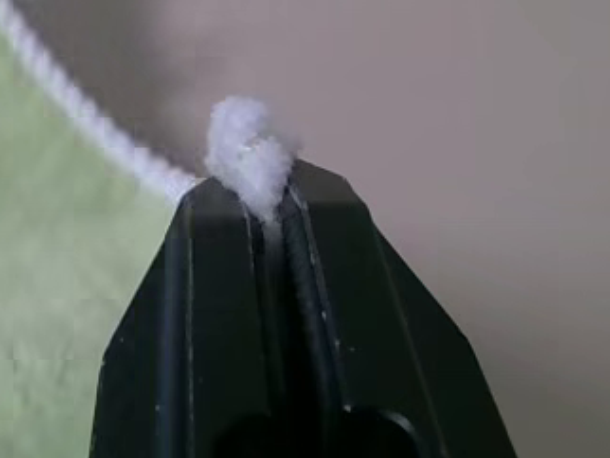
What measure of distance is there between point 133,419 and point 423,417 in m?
0.023

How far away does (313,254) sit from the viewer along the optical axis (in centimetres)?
7.3

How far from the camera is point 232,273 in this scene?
7.0 cm

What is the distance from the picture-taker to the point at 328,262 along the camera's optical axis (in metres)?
0.072

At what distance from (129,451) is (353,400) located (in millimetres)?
18

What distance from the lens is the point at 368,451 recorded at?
6.3 centimetres

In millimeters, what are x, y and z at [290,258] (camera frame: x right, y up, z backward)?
(-2, -3, -77)

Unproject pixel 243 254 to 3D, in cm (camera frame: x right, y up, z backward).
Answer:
(-0.6, -0.2, -7.2)

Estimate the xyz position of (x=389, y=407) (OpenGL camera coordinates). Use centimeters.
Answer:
(0.6, -1.4, -6.2)

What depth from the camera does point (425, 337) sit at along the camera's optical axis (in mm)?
69

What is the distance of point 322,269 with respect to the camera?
2.81 inches

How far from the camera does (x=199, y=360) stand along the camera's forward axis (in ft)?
0.206

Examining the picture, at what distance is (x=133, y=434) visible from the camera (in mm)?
60

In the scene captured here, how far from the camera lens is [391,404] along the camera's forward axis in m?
0.063
